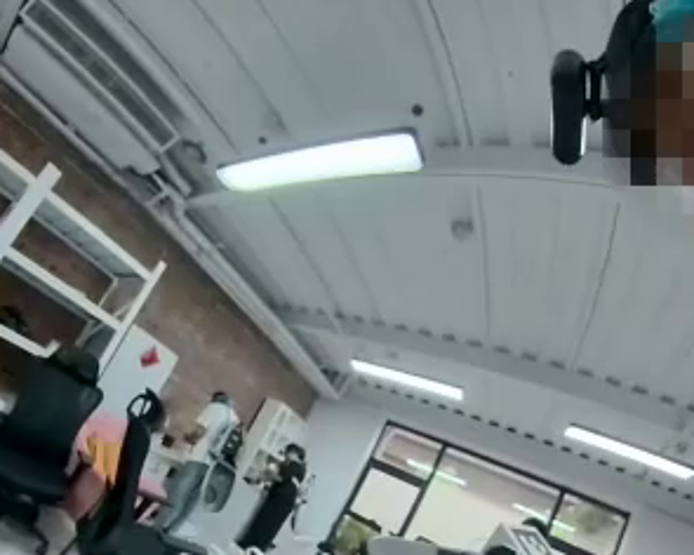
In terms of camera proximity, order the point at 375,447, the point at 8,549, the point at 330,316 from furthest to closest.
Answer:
the point at 375,447
the point at 330,316
the point at 8,549

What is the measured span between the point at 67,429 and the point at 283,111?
2.315 metres

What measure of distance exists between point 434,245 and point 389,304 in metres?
0.962

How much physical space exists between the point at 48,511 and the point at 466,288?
3.438m

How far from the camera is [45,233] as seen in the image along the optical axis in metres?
2.099

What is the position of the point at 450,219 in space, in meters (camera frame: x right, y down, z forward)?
(0.653, -0.371, 2.463)

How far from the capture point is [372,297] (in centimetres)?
354.9

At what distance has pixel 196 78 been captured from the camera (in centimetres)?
211.8

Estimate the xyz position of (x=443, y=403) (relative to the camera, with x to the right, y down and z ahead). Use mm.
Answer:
(1384, 1628, 4905)

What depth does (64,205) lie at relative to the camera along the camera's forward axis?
5.777 feet

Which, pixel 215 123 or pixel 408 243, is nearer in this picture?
pixel 215 123

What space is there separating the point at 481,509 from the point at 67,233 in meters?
5.490

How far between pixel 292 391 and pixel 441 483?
96.82 inches

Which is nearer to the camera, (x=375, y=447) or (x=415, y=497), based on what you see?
(x=415, y=497)

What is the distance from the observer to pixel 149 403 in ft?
4.283

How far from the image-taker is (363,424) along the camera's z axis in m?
5.205

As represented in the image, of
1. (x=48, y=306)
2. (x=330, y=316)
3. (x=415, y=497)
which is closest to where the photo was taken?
(x=48, y=306)

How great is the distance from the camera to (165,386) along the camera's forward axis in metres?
3.015

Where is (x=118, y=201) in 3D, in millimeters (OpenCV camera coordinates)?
(-1806, -758, 2666)

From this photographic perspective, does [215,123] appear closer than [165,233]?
Yes

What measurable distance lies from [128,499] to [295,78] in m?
2.260

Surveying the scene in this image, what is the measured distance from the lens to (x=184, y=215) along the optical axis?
2838 millimetres

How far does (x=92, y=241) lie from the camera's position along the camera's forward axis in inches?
82.56
